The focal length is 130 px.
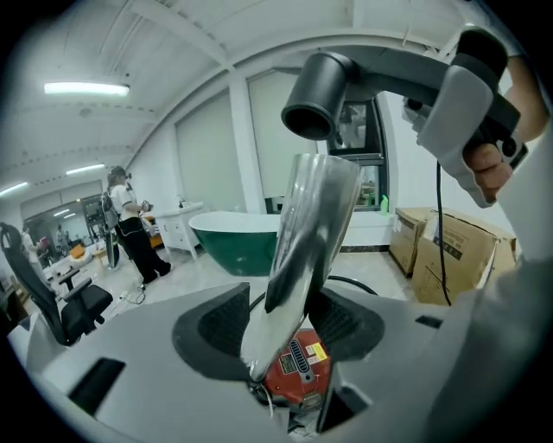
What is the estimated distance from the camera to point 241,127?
1.44 m

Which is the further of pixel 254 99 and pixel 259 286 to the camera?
pixel 254 99

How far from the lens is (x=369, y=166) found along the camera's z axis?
4.701ft

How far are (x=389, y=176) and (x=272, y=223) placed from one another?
1.50 m

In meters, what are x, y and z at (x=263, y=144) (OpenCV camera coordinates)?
(-0.200, -0.986, 1.583)

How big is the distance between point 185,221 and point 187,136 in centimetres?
161.8

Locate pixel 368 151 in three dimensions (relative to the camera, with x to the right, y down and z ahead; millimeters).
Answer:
(1094, -811, 1297)

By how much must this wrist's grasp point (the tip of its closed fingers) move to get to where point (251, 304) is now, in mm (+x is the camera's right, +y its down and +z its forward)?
(-218, 629, 812)

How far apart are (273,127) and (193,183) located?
1680mm

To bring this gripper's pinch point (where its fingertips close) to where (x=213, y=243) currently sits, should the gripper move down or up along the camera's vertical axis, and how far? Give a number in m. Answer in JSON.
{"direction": "down", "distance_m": 0.181}

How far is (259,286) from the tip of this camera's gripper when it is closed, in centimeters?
119.2

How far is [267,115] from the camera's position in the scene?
1453 millimetres

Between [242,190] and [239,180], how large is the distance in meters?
0.16

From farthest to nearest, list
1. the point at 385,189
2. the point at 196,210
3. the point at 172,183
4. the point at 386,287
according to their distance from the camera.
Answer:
the point at 172,183 > the point at 196,210 > the point at 385,189 > the point at 386,287

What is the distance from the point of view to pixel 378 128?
1138 millimetres

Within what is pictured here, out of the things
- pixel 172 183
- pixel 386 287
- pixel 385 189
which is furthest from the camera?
pixel 172 183

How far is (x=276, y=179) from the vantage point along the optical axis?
5.504 feet

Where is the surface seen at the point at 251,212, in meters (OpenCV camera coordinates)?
(-0.354, -0.084, 1.730)

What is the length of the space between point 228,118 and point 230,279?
2.17 metres

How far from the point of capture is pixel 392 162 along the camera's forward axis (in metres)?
1.09

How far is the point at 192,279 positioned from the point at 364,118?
110.72 inches

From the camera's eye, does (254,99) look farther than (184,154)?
No

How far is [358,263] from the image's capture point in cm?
124.0

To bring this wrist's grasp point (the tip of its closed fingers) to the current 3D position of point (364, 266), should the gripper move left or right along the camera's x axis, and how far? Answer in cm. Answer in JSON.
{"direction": "right", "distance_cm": 87.9}

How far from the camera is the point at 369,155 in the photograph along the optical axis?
1.30 metres

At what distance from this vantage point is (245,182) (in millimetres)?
1633

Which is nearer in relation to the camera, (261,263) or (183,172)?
(261,263)
